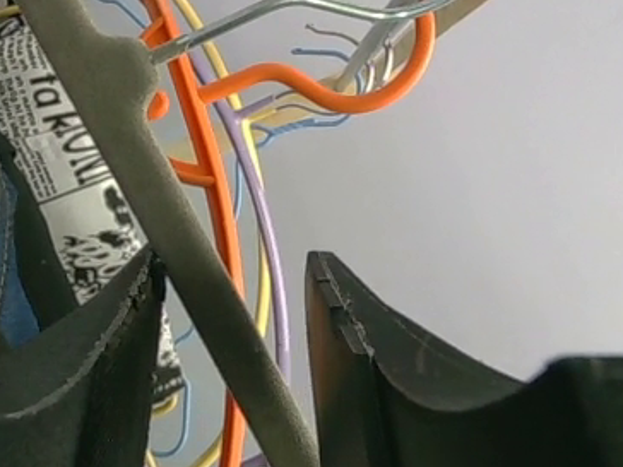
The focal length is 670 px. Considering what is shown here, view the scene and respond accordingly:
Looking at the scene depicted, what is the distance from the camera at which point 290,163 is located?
2.140 ft

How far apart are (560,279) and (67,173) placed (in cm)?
50.8

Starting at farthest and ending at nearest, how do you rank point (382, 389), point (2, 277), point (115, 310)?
point (2, 277)
point (115, 310)
point (382, 389)

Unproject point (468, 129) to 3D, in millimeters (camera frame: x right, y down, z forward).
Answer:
(151, -102, 661)

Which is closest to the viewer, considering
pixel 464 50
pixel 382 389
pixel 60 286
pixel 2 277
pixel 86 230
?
pixel 382 389

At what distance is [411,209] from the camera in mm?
669

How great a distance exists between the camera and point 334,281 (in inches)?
4.70

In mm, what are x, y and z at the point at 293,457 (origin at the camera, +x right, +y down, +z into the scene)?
(-4, 47, 146)

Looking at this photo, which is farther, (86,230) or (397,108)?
(397,108)

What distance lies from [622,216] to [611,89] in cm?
12.4

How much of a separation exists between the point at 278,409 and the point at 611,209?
2.038 feet

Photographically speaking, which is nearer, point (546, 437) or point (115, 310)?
point (546, 437)

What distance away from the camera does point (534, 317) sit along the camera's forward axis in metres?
0.693

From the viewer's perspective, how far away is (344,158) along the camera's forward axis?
0.656 metres

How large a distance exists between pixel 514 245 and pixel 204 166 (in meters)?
0.504

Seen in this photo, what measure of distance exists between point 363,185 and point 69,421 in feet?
1.986

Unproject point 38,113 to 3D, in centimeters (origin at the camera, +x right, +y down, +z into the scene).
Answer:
(-14.8, -6.5, 34.8)

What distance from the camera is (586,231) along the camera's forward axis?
68.4cm

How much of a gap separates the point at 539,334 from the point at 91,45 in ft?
2.142

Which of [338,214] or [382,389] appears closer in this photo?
[382,389]

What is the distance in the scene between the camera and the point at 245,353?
0.138m

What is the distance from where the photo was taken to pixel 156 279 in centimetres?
13.0

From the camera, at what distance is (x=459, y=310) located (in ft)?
2.252
